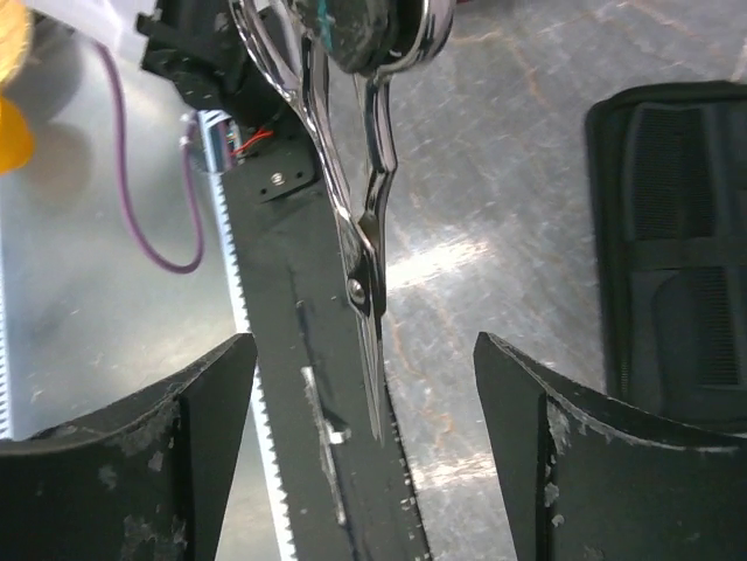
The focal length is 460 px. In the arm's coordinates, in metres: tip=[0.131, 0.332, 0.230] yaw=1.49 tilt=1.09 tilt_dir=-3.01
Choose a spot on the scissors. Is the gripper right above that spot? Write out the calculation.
Scissors: pixel (364, 297)
Spot straight below the gripper: (473, 355)
Gap right in the picture ≈ 0.012 m (measured in the arm's xy plane; from this camera angle, the point appears left of the landing spot)
Gap up in the picture ≈ 0.011 m
Picture right, in the arm's axes = (cos(yaw), sin(yaw)) = (cos(1.49), sin(1.49)) = (0.081, 0.997)
Picture up, in the arm's axes = (-sin(yaw), cos(yaw)) = (-0.997, 0.081)
Move = gap right × picture right + gap up × picture up = 0.012 × (0.081, 0.997) + 0.011 × (-0.997, 0.081) = (-0.010, 0.013) m
Target = tip + move = (0.131, 0.332) + (-0.010, 0.013) = (0.121, 0.345) m
Distance to move = √((-0.010)² + 0.013²) = 0.016 m
Lined up (within 0.02 m)? 0.016 < 0.02, so yes
